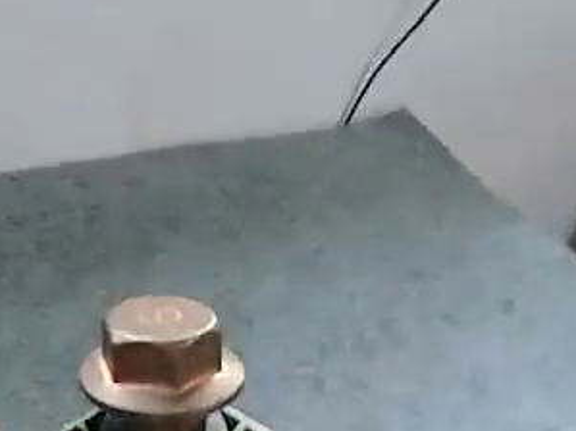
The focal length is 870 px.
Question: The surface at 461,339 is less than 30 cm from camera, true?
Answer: no

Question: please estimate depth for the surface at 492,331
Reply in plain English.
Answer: As far as I can tell, the surface at 492,331 is 53.9 cm from the camera.

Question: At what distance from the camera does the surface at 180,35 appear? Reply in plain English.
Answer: The surface at 180,35 sits 55.2 cm from the camera.

